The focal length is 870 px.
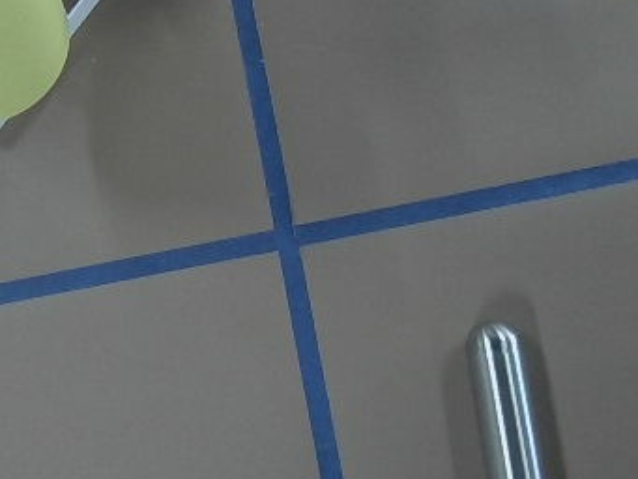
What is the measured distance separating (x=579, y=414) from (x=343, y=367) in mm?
105

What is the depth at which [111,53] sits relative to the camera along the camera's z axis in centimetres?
40.2

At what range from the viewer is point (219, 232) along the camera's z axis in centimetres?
39.6

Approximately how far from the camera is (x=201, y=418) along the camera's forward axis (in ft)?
1.280

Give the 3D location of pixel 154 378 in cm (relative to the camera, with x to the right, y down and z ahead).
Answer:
(-7.4, 6.2, 39.2)

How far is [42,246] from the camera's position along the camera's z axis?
396mm

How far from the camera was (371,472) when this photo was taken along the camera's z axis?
38.8 centimetres

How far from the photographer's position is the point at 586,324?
0.391 meters

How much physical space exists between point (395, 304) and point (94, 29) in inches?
7.47

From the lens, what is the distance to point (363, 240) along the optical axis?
395 millimetres

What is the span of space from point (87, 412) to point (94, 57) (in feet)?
0.535

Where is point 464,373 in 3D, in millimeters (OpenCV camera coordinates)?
(65, 59, 391)

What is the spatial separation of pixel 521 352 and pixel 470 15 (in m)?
0.155

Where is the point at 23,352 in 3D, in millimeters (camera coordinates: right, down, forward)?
(-133, 51, 393)

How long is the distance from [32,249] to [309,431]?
0.150m

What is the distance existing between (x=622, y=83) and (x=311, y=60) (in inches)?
5.62

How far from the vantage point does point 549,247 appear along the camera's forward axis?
0.394 meters

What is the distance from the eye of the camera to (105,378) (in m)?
0.392
